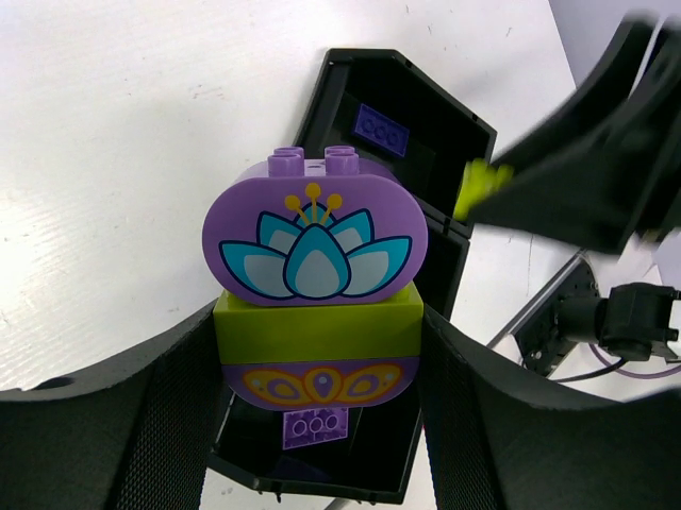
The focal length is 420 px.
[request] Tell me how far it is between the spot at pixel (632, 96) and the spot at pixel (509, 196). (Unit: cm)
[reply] 6.9
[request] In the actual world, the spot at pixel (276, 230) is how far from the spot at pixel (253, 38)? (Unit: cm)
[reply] 32.9
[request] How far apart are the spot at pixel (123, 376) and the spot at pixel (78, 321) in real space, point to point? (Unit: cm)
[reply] 26.4
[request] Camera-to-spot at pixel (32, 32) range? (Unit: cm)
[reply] 28.9
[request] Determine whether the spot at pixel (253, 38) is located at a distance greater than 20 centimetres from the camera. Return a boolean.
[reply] True
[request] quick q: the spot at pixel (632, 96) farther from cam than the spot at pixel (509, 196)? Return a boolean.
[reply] False
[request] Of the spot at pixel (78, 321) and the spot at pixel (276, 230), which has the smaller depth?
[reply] spot at pixel (276, 230)
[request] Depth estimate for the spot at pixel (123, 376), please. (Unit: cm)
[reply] 8.0
